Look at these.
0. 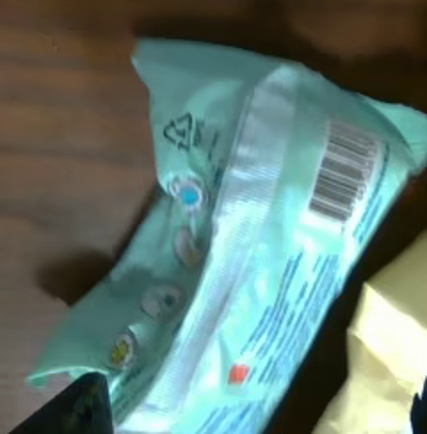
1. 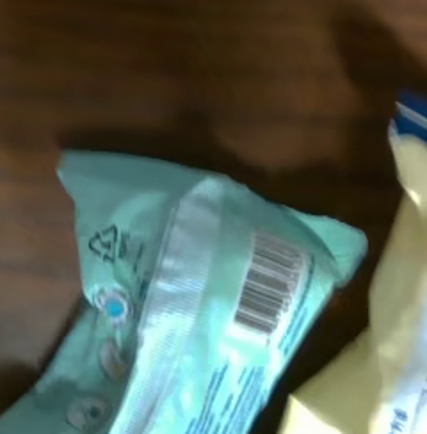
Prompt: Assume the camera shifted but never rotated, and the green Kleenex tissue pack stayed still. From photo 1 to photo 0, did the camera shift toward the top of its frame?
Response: no

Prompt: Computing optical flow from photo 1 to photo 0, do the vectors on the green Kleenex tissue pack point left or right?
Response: right

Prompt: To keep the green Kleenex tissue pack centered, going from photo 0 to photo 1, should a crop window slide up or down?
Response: down

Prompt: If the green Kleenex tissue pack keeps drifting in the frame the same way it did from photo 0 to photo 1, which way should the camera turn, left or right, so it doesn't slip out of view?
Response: left

